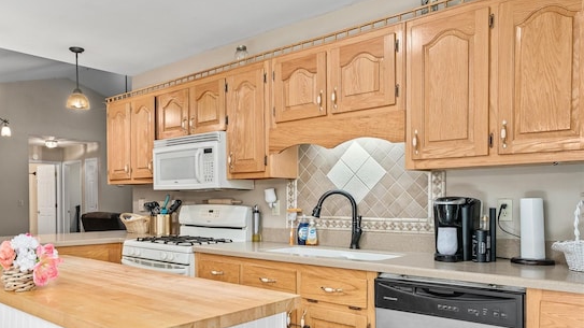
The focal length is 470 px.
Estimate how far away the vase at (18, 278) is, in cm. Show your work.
Endpoints: (1, 279), (34, 279)
Physical size: about 11.0 cm
Size in the image = 34 - 1 = 33 px
Depth = focal length * physical size / size in the image = 470 * 11.0 / 33 = 156.7 cm
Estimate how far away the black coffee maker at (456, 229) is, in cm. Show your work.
Endpoints: (456, 196), (456, 261)
Physical size: about 31.7 cm
Size in the image = 261 - 196 = 65 px
Depth = focal length * physical size / size in the image = 470 * 31.7 / 65 = 229.2 cm
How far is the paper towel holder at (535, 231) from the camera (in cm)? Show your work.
Endpoints: (533, 197), (533, 265)
Physical size: about 30.4 cm
Size in the image = 265 - 197 = 68 px
Depth = focal length * physical size / size in the image = 470 * 30.4 / 68 = 210.1 cm
